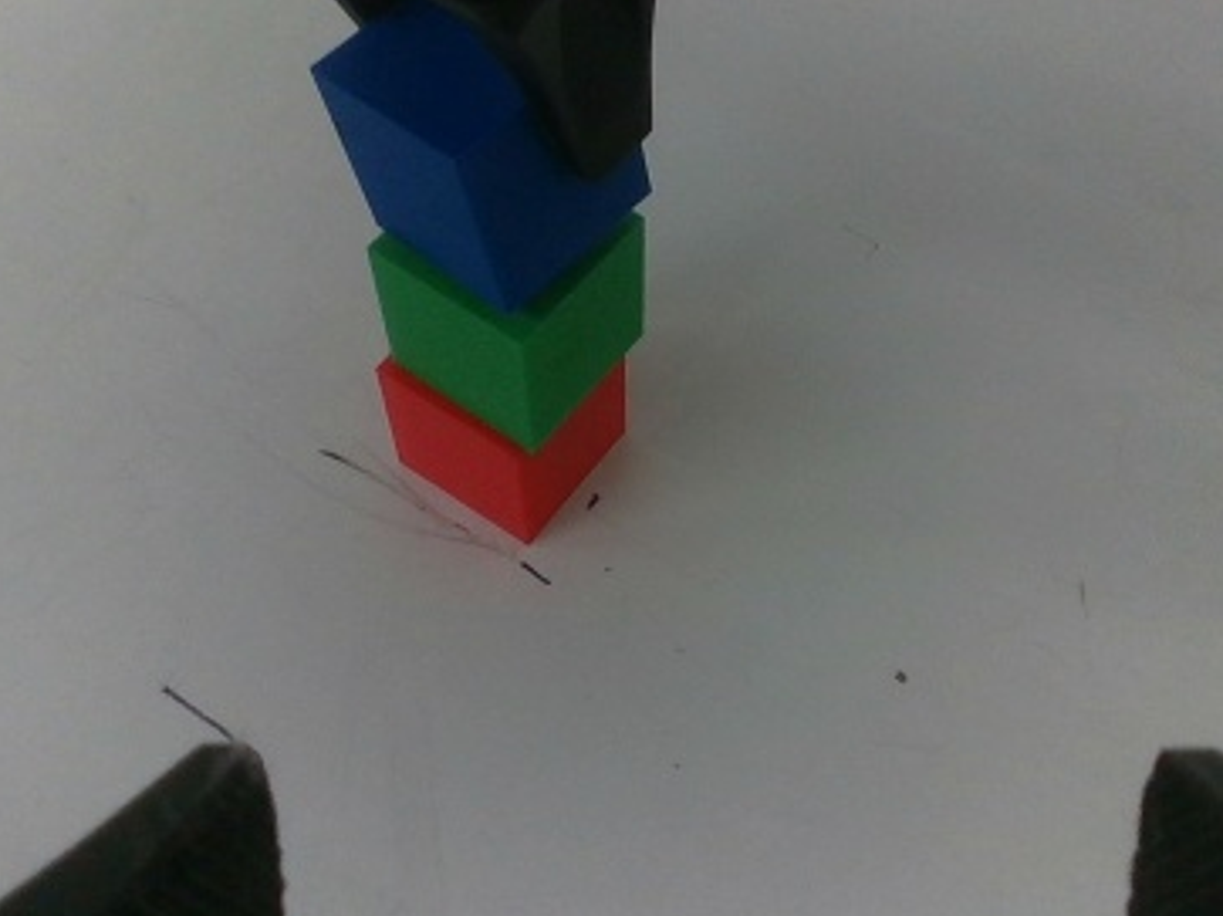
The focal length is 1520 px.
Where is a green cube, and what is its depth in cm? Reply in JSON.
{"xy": [515, 363], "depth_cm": 36.7}
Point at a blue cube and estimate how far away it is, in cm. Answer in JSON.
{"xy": [478, 194], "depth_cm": 32.3}
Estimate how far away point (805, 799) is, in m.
0.402
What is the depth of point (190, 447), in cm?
46.8
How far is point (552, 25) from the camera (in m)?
0.285
